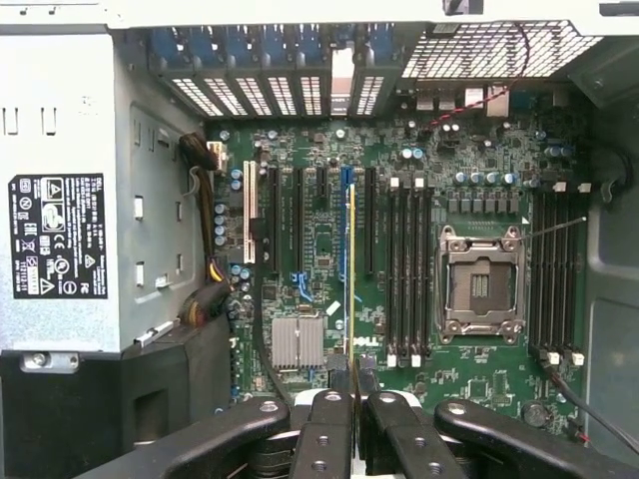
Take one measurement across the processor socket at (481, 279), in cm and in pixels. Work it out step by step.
Real size: about 8.3 cm
Opposite edges: (481, 238), (481, 334)
Size in the image = 334 - 238 = 96 px
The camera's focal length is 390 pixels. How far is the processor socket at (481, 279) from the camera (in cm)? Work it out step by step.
Distance from the camera = focal length * real size / size in the image = 390 * 8.3 / 96 = 33.7 cm
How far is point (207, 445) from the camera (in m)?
0.085
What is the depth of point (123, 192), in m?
0.207
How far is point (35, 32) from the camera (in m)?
0.193
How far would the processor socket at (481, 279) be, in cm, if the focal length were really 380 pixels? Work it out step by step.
Distance from the camera = focal length * real size / size in the image = 380 * 8.3 / 96 = 32.9 cm
